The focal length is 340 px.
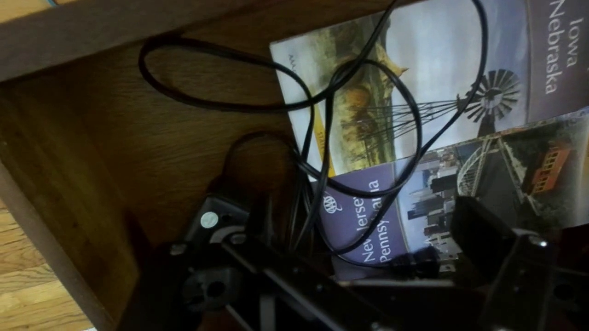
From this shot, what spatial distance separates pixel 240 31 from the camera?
0.663 feet

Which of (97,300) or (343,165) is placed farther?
(343,165)

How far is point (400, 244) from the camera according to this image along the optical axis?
265mm

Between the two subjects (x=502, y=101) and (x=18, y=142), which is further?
(x=502, y=101)

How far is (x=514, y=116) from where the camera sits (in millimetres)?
231

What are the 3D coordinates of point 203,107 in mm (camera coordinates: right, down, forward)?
(-61, -38, 218)

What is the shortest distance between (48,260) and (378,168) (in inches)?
7.95

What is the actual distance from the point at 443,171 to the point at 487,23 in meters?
0.098

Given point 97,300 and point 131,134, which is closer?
point 97,300

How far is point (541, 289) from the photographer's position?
8.5cm

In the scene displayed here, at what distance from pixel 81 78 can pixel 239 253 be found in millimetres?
173

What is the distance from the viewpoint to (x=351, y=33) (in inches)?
7.92

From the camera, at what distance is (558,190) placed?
0.255 meters

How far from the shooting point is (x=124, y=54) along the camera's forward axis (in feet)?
0.671

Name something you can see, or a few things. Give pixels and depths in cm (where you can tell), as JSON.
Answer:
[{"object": "pale round sticker", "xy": [209, 220], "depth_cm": 19.7}, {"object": "looped black cord", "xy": [317, 98]}]

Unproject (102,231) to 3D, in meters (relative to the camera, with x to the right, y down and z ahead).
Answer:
(-0.119, 0.040, 0.207)

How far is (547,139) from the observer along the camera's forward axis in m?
0.236

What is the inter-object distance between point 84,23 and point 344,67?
0.136 metres
